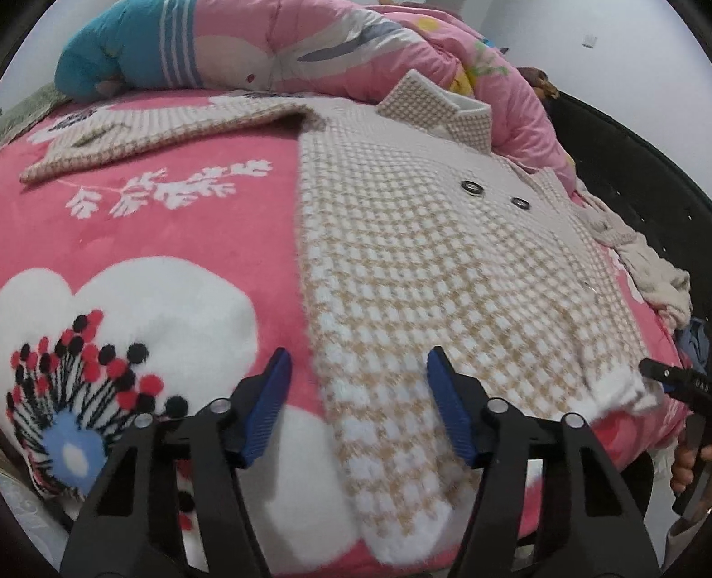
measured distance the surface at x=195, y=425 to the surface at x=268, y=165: 0.21m
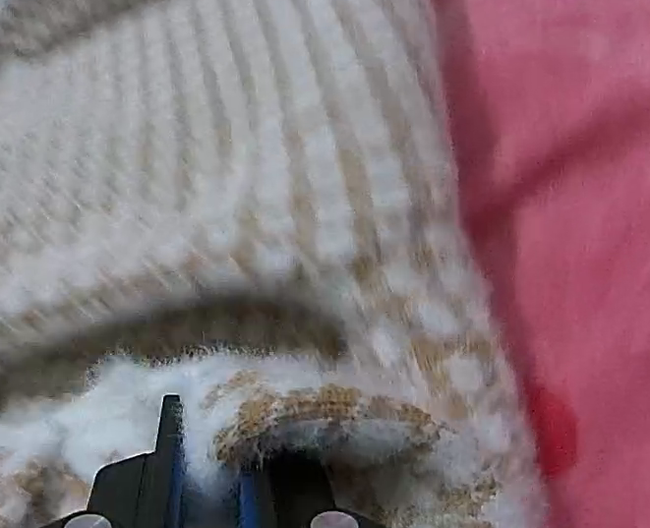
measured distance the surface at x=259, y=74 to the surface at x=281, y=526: 0.14m
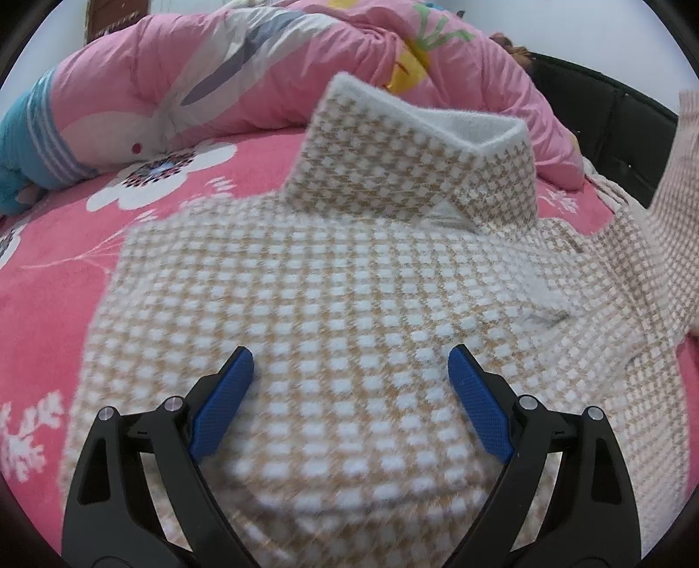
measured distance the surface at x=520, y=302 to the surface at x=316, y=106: 0.41m
